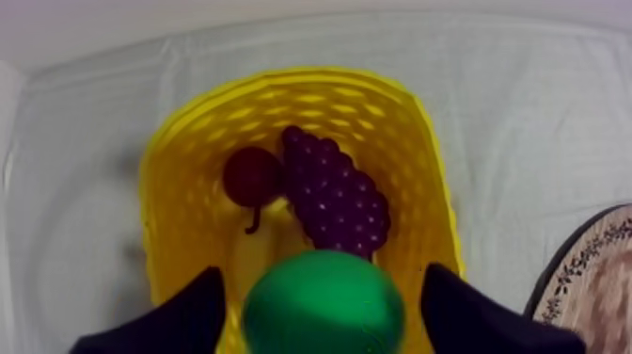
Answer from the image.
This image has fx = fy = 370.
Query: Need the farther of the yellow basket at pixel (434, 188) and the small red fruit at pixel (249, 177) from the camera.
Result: small red fruit
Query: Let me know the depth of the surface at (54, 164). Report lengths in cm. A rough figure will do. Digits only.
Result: 36
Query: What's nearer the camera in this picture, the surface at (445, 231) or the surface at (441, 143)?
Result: surface at (445, 231)
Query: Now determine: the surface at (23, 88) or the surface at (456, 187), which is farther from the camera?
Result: surface at (23, 88)
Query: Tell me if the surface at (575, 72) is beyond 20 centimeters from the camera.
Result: Yep
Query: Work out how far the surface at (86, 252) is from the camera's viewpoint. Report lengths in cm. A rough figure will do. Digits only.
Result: 34
